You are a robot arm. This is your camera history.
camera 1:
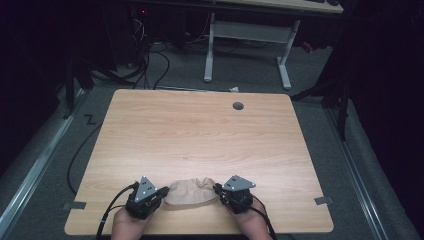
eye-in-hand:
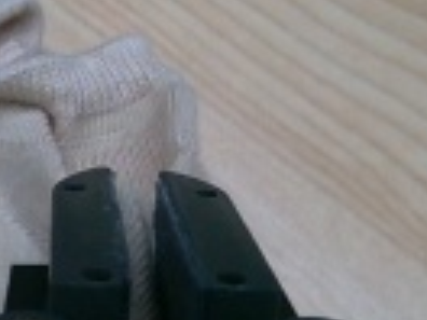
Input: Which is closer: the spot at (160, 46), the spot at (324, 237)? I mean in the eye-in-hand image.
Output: The spot at (324, 237)
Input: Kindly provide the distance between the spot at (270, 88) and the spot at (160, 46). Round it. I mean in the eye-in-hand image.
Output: 3 centimeters
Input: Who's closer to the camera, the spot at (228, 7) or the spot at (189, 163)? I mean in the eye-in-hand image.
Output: The spot at (189, 163)
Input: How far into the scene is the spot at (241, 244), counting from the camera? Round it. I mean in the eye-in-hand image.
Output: 9 centimeters
